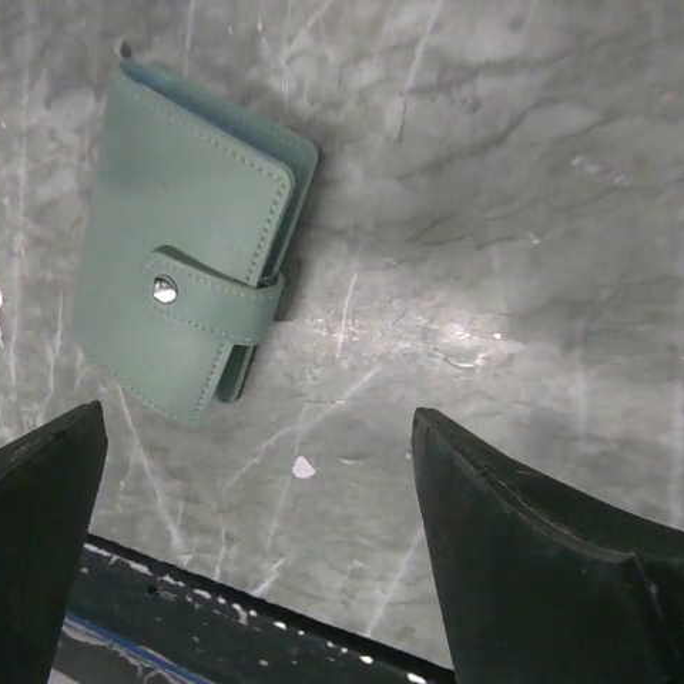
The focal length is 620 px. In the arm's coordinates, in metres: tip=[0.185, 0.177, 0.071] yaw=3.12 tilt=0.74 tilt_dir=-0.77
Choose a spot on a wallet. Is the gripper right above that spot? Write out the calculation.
Wallet: pixel (203, 167)
Where the gripper would land: (369, 336)
Gap right in the picture ≈ -0.048 m
Gap up in the picture ≈ 0.051 m
Picture right, in the arm's axes = (cos(yaw), sin(yaw)) = (cos(3.12), sin(3.12)) = (-1.000, 0.022)
Picture up, in the arm's axes = (-sin(yaw), cos(yaw)) = (-0.022, -1.000)
Move = gap right * picture right + gap up * picture up = -0.048 * (-1.000, 0.022) + 0.051 * (-0.022, -1.000) = (0.047, -0.052) m
New position = tip + move = (0.185, 0.177) + (0.047, -0.052) = (0.232, 0.125) m
Length of the move = sqrt(0.047^2 + (-0.052)^2) = 0.070 m
Lined up (within 0.02 m)? 0.070 >= 0.02, so no
